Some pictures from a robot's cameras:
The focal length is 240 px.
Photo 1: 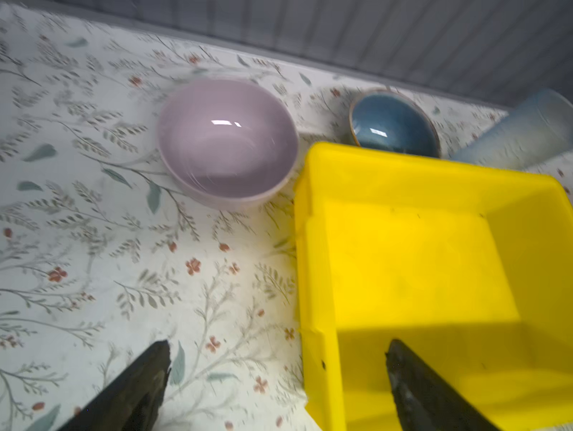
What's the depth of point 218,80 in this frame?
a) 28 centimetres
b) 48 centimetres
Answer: a
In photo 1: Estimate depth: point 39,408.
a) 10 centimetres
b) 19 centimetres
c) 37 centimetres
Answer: b
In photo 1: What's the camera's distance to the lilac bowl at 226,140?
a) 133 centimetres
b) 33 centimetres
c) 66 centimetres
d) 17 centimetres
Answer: b
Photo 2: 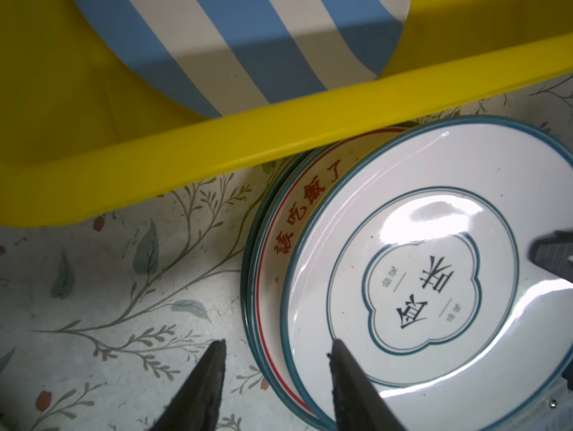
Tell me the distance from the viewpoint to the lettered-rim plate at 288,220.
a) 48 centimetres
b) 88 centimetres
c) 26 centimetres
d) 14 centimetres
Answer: d
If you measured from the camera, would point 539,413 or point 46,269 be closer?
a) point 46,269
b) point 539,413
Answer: a
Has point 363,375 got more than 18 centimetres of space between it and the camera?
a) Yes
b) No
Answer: b
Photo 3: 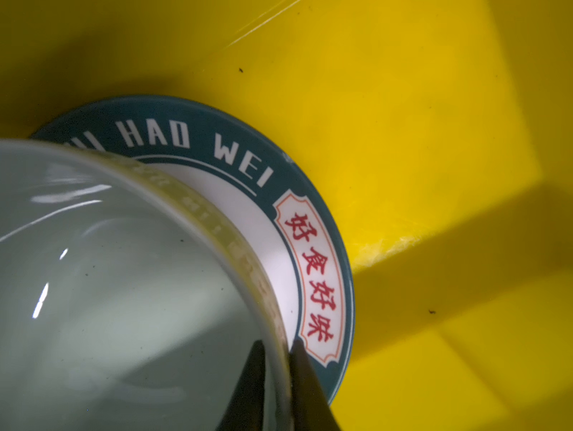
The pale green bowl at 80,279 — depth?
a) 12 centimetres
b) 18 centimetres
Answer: a
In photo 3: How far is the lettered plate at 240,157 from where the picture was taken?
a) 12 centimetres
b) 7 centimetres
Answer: a
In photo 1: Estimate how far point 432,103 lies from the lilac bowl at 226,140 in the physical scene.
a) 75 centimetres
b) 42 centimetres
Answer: b
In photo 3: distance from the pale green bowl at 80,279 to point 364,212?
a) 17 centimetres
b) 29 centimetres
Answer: a
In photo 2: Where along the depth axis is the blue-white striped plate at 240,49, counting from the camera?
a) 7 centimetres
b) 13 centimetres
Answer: b
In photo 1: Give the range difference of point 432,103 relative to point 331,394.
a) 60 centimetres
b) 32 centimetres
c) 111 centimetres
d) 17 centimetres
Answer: b
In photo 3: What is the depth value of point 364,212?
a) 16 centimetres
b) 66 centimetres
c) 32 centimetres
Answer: a
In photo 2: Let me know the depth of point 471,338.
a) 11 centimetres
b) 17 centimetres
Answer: b
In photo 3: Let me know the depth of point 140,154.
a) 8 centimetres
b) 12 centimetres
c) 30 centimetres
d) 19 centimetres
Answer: b
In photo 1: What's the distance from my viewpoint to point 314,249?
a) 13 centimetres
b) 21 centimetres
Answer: b
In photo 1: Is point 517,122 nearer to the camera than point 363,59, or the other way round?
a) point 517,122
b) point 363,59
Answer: a
